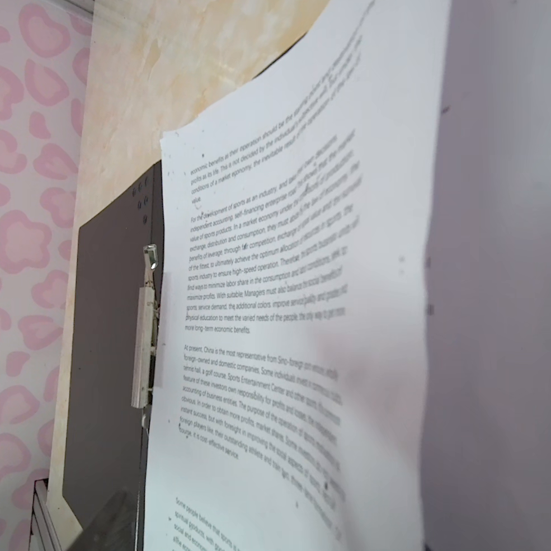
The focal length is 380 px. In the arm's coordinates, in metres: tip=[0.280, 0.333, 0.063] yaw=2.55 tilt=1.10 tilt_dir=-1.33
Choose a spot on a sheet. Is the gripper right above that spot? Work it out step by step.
Sheet: pixel (285, 535)
Where the gripper would land: (360, 477)
Gap right in the picture ≈ -0.037 m
Gap up in the picture ≈ -0.027 m
Picture right, in the arm's axes = (cos(yaw), sin(yaw)) = (cos(2.55), sin(2.55)) = (-0.830, 0.558)
Picture up, in the arm's axes = (-sin(yaw), cos(yaw)) = (-0.558, -0.830)
Move = gap right × picture right + gap up × picture up = -0.037 × (-0.830, 0.558) + (-0.027) × (-0.558, -0.830) = (0.046, 0.002) m
Target = tip + move = (0.280, 0.333) + (0.046, 0.002) = (0.326, 0.335) m
Distance to move = √(0.046² + 0.002²) = 0.046 m
Lined up (within 0.02 m)? 0.046 ≥ 0.02, so no
